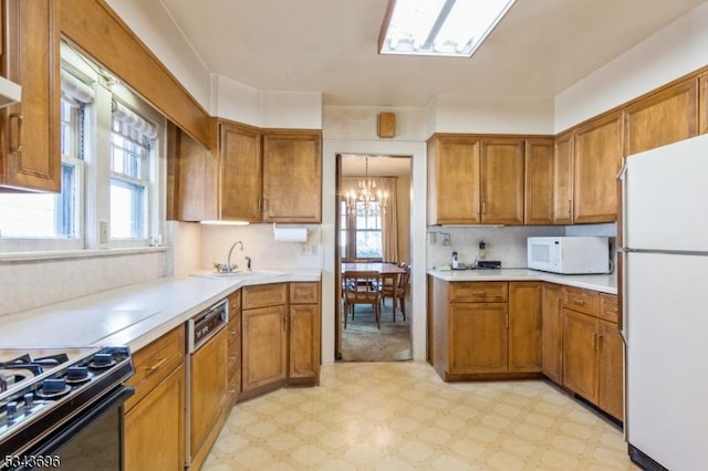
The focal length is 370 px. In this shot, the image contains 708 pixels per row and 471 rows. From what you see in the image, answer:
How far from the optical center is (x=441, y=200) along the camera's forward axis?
3.42 metres

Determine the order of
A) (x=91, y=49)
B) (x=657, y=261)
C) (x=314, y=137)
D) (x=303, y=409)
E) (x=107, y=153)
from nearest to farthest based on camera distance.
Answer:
1. (x=91, y=49)
2. (x=657, y=261)
3. (x=107, y=153)
4. (x=303, y=409)
5. (x=314, y=137)

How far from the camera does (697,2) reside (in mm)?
2105

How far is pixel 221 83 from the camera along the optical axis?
3037 mm

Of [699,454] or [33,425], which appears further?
[699,454]

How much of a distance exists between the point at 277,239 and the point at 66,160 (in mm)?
1731

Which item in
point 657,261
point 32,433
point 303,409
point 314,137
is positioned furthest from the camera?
point 314,137

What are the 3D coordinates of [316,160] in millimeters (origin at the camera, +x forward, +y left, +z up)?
(3344, 337, 680)

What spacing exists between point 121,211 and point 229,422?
1.60 metres

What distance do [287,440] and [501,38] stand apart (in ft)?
9.63

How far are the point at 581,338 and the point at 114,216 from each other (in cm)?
336

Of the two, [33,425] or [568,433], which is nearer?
[33,425]

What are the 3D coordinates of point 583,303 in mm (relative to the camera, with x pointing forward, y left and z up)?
(2672, -1670, -495)

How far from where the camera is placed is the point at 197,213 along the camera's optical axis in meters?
3.01

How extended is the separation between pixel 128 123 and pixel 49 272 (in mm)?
1155

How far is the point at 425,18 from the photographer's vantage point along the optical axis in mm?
2049

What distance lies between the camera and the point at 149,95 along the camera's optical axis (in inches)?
76.8

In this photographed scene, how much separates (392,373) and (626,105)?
2.83 metres

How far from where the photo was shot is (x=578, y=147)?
125 inches

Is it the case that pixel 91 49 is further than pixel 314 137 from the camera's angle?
No

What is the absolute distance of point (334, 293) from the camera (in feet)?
11.9

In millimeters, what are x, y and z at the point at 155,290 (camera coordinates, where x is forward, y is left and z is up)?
(2197, 1188, -328)

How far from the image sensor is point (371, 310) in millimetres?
6141
